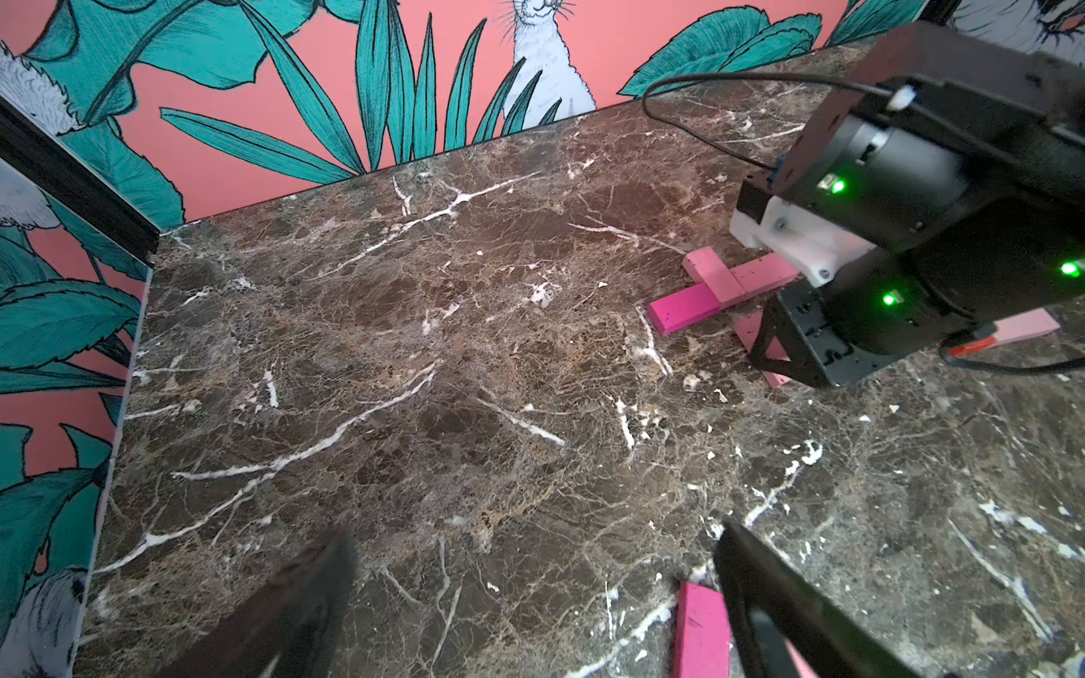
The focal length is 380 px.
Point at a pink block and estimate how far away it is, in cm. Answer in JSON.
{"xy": [691, 304], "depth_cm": 35.6}
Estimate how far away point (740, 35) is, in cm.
55.7
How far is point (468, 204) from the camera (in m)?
0.455
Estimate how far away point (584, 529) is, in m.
0.283
